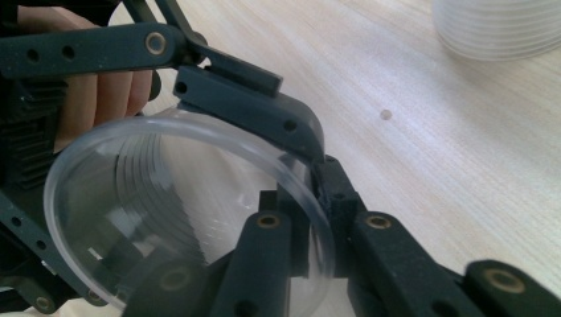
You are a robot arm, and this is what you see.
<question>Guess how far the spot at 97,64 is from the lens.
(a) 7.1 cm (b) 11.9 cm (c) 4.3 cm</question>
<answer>a</answer>
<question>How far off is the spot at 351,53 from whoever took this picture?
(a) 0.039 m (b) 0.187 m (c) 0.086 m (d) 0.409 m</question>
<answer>b</answer>
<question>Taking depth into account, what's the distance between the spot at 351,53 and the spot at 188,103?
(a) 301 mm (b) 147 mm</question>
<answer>b</answer>
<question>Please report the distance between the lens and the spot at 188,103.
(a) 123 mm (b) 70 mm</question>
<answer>b</answer>
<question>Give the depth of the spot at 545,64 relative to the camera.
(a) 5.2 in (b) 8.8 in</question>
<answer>a</answer>
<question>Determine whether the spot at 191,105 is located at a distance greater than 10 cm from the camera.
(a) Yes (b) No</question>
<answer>b</answer>
